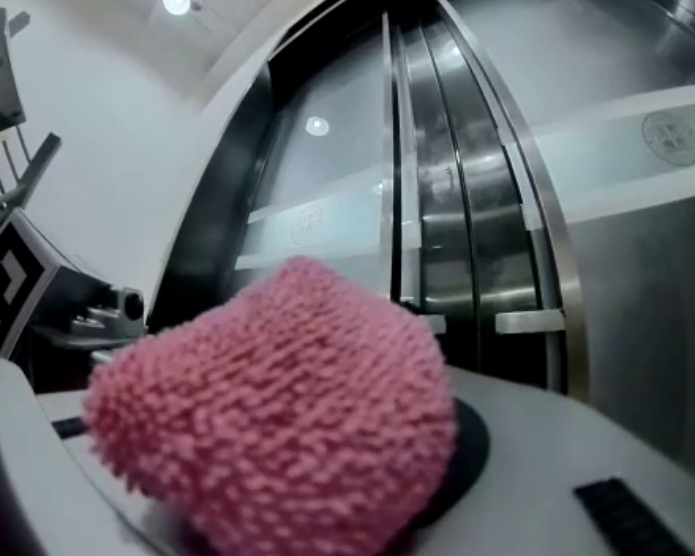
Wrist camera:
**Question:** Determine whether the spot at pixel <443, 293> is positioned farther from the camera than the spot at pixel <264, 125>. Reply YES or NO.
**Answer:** NO

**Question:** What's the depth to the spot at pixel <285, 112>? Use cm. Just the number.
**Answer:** 106.7

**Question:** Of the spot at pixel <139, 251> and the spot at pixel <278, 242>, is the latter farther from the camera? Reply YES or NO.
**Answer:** NO

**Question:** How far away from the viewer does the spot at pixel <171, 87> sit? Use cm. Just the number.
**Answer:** 277.2

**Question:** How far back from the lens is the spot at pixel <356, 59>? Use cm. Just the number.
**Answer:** 81.1

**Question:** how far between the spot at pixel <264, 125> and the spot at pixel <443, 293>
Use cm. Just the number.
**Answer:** 124.1

